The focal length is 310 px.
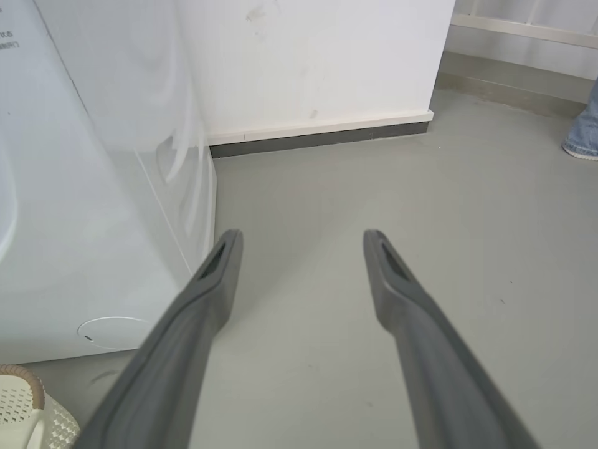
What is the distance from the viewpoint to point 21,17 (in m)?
0.181

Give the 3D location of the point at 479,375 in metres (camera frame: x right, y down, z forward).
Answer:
(0.037, 0.031, 0.063)

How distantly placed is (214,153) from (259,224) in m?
0.337

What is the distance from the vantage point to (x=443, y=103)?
1143 mm

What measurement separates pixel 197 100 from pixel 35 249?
62.1 cm

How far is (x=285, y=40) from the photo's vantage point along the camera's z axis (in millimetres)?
740

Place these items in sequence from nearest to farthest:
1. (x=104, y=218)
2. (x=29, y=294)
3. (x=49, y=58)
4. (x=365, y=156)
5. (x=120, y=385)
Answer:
(x=120, y=385) → (x=49, y=58) → (x=104, y=218) → (x=29, y=294) → (x=365, y=156)

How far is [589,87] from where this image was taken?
1133mm

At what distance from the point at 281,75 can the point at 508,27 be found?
3.444 ft

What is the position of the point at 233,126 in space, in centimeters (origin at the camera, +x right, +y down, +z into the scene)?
(-18.8, -28.1, 88.6)

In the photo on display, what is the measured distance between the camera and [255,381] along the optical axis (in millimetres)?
490

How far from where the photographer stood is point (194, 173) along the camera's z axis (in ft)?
1.963

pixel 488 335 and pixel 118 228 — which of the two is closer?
pixel 118 228

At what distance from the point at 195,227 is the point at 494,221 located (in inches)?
26.06

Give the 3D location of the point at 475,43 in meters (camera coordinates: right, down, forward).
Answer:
(0.796, -0.818, 1.369)

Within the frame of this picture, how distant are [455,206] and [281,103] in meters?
0.526

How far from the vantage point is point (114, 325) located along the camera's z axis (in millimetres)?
439

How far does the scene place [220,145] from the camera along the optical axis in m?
0.927

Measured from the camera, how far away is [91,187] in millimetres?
273

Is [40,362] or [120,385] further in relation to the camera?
[40,362]

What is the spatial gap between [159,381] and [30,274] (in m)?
0.388

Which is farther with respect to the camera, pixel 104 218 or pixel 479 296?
pixel 479 296

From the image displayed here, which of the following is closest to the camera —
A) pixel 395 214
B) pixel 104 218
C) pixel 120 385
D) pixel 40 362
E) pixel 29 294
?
pixel 120 385
